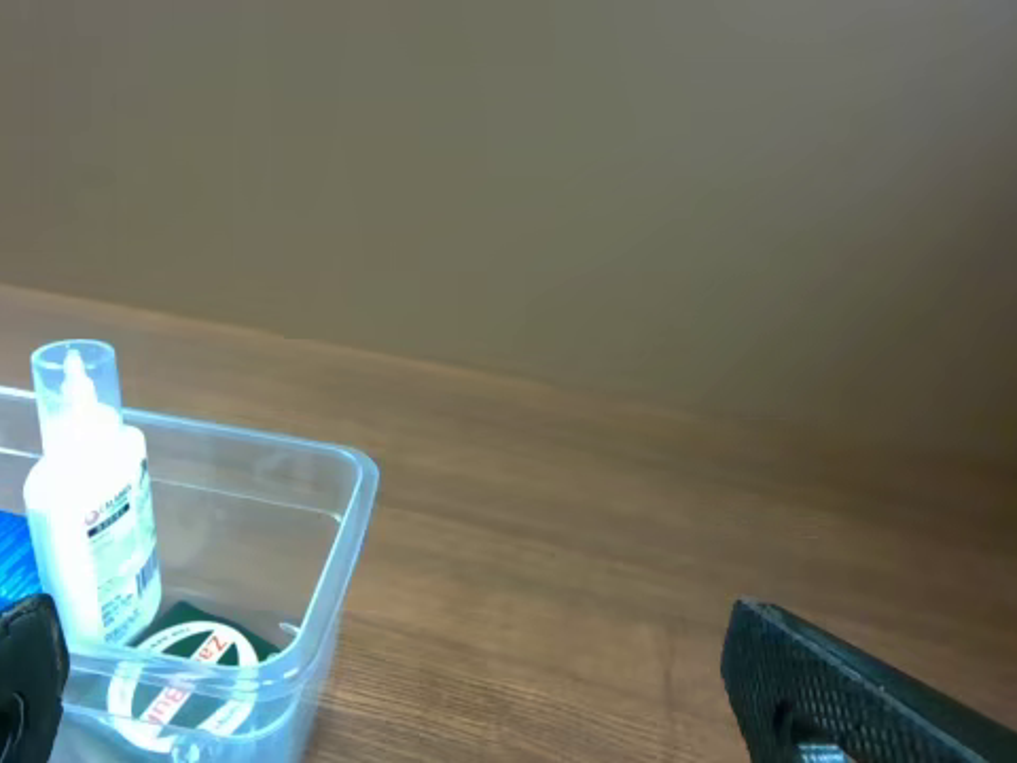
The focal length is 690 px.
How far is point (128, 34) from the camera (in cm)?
55.6
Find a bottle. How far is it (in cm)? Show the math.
Pixel: (87, 486)
Opposite edges: (26, 500), (148, 485)
Apparent span = sqrt((148 - 26)^2 + (500 - 485)^2) = 123 px
Physical span ≈ 4.7 cm
Distance from the camera = focal length * physical span / apparent span = 690 * 4.7 / 123 = 26.4 cm
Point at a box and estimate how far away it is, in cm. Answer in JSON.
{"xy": [261, 494], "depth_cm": 31.9}
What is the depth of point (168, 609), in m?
0.326
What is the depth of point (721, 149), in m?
0.499
